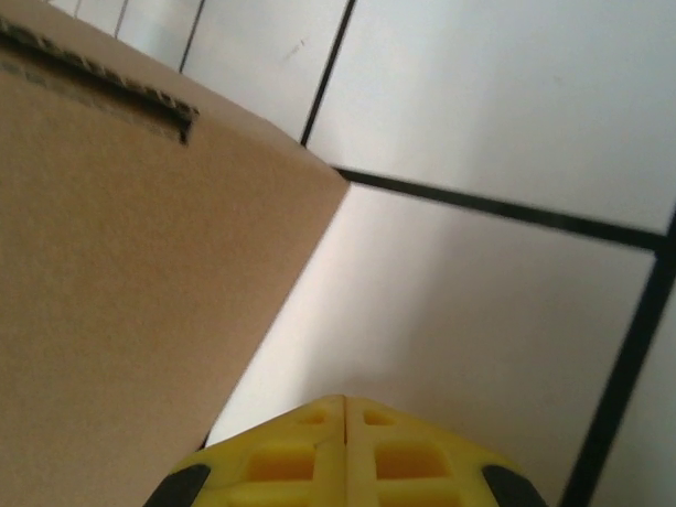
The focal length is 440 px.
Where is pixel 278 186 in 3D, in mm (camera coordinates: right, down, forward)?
(-14, -16, 102)

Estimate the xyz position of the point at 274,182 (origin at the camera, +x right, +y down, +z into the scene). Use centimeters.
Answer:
(-1.5, -1.6, 10.1)

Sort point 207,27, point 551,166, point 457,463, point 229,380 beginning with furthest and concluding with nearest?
point 207,27 > point 229,380 > point 551,166 > point 457,463

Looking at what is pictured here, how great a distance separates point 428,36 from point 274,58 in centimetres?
6.4

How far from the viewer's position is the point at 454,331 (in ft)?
0.312

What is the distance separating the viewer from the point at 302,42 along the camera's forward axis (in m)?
0.148

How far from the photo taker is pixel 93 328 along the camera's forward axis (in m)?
0.087

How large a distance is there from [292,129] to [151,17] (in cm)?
15.6

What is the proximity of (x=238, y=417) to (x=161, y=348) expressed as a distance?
0.141 feet

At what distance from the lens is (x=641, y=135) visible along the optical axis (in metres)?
0.079

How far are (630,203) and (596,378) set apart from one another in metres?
0.032

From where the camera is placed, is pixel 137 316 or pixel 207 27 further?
pixel 207 27

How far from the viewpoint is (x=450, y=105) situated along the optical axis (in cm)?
10.6

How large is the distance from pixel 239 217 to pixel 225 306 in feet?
0.087

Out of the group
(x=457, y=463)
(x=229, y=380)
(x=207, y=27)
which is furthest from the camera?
(x=207, y=27)

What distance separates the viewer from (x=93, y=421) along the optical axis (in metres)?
0.100

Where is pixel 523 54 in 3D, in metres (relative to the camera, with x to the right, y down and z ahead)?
(0.041, -0.044, 0.097)

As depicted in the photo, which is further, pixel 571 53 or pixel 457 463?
pixel 571 53

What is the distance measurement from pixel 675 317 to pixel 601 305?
11 mm

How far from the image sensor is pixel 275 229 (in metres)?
0.110

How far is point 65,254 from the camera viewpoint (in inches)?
2.95

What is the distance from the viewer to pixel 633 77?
82mm

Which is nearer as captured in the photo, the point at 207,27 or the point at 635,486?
the point at 635,486
